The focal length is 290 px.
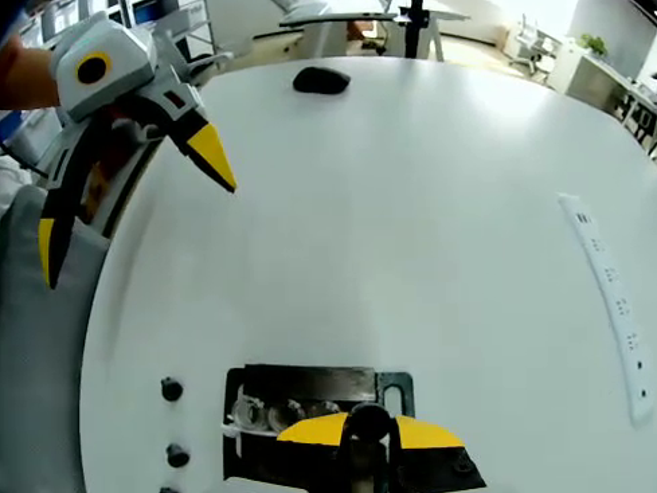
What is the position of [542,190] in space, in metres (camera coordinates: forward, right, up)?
(0.287, 0.268, 0.083)

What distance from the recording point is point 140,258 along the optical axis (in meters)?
0.27

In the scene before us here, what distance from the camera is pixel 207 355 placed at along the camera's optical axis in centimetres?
20.5

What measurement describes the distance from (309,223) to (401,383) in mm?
163

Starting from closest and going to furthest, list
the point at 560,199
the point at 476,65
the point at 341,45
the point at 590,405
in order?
the point at 590,405, the point at 560,199, the point at 341,45, the point at 476,65

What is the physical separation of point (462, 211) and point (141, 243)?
35.3 centimetres

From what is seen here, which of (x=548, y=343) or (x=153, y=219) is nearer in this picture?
(x=548, y=343)

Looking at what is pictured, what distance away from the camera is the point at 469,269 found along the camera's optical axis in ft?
0.76

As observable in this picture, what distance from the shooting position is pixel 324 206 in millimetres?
281

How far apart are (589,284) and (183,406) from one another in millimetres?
409

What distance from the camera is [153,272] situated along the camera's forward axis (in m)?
0.26

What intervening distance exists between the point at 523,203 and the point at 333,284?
0.24 metres

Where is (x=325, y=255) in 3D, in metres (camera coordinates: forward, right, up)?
(0.249, -0.002, -0.008)

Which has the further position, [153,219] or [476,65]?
[476,65]

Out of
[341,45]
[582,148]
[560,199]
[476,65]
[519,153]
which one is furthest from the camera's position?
[476,65]

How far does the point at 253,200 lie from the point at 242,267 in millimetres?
81

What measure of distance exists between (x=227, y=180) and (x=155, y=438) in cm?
21.1

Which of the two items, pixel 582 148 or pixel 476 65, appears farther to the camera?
pixel 476 65

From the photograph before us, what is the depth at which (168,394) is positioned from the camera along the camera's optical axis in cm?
17.7

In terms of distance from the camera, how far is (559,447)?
0.13m

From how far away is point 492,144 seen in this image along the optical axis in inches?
13.29

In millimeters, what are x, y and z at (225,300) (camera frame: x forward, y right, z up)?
(232, -90, -44)

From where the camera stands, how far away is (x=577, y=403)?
0.483 ft
